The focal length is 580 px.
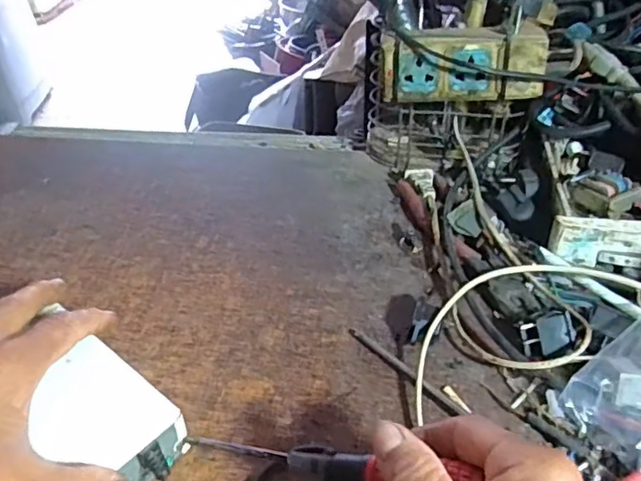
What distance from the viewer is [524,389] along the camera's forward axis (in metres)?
0.380

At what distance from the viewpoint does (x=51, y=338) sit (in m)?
0.321

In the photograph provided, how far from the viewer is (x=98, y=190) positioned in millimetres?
557

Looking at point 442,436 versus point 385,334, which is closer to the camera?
point 442,436

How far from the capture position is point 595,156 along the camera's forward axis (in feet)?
1.655

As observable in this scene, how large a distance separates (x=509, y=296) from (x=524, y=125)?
200 mm

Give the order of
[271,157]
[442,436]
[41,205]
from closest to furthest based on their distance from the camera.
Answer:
[442,436] < [41,205] < [271,157]

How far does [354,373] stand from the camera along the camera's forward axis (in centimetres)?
39.3

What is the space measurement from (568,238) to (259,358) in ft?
0.839

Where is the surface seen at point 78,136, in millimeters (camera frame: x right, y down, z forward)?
(-270, -116, 649)

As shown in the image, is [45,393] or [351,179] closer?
[45,393]

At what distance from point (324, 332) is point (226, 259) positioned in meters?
0.113

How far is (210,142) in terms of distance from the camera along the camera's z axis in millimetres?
643

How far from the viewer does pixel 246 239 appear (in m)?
0.498

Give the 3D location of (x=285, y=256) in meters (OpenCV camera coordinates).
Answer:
(-0.029, 0.013, 0.482)

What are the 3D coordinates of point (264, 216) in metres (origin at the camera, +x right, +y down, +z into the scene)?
(-0.050, -0.022, 0.523)

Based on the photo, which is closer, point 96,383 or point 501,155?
point 96,383

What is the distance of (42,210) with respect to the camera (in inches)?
20.97

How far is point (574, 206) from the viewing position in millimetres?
495

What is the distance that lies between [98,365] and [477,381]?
0.241 metres

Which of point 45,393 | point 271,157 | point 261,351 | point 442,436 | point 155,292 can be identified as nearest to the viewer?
point 442,436

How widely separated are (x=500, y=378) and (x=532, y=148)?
0.879 feet

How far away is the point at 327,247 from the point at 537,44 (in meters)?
0.235
